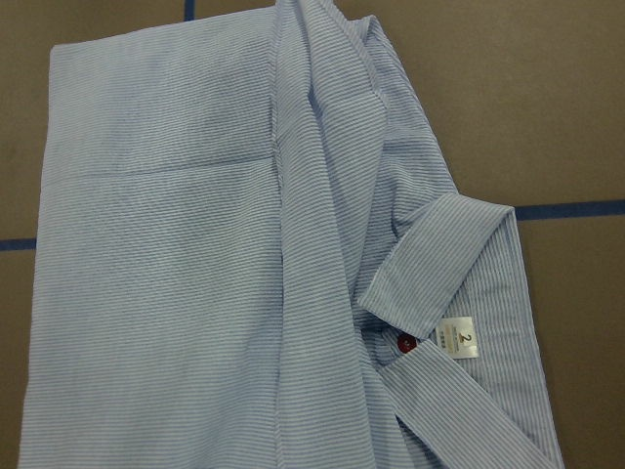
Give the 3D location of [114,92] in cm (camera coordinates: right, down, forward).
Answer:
(-17.5, -12.4, 39.7)

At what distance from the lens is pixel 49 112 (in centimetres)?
41.2

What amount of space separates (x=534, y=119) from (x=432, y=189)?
85mm

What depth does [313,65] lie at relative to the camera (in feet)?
1.142

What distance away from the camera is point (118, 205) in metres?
0.368

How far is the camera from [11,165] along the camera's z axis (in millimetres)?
407

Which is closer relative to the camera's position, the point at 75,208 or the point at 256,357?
the point at 256,357

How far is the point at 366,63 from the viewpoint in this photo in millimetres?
335

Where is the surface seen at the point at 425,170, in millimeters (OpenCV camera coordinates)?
(79, -44, 321)

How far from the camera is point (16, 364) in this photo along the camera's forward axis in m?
0.359

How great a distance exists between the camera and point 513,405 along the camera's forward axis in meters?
0.277

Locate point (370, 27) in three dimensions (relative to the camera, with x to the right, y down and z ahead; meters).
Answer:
(0.045, -0.161, 0.355)

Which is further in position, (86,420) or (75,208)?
(75,208)

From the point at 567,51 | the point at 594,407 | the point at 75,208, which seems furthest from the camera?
the point at 75,208

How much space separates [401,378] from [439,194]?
126mm

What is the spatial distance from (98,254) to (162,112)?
0.420 feet

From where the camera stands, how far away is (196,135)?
367 millimetres

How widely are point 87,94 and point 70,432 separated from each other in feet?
0.924

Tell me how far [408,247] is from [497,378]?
9.8cm

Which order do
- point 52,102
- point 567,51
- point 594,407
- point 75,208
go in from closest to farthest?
1. point 594,407
2. point 567,51
3. point 75,208
4. point 52,102

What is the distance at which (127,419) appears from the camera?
32.8 centimetres

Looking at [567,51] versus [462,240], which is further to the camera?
[567,51]

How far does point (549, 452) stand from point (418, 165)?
19.8 centimetres
